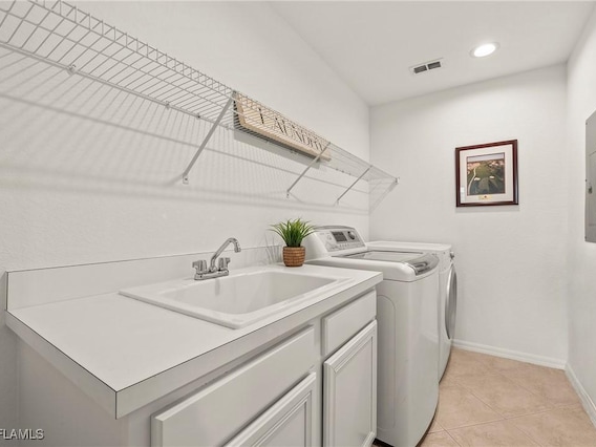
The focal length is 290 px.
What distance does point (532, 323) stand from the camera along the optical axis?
7.87ft

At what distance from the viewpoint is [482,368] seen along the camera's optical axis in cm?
231

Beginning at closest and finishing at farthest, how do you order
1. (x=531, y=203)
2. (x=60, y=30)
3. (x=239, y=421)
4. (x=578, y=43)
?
1. (x=239, y=421)
2. (x=60, y=30)
3. (x=578, y=43)
4. (x=531, y=203)

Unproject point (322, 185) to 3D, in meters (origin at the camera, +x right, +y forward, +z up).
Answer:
(0.20, 2.31, 0.31)

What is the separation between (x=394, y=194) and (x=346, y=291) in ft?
7.30

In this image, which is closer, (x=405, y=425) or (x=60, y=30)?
(x=60, y=30)

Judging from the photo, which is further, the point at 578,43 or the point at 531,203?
the point at 531,203

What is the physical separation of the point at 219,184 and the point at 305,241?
638mm

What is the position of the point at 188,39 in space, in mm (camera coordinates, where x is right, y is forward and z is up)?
(-496, 1330, 837)

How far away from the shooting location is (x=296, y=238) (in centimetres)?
165

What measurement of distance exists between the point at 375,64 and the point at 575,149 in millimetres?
1630

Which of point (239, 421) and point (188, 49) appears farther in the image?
point (188, 49)

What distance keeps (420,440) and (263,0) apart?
268 cm

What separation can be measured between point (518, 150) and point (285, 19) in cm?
221

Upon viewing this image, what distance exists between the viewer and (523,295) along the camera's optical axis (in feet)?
7.98

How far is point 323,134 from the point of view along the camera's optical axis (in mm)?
2355

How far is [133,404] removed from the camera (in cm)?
46

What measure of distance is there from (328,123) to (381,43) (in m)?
0.68

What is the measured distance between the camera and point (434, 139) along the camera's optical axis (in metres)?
2.85

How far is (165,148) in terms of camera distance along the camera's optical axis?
123 centimetres

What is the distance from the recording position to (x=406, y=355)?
1.40m

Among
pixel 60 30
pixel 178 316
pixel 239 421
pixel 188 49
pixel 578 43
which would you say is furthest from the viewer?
pixel 578 43

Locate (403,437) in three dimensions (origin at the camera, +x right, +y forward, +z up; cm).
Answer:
(52, 141, -105)
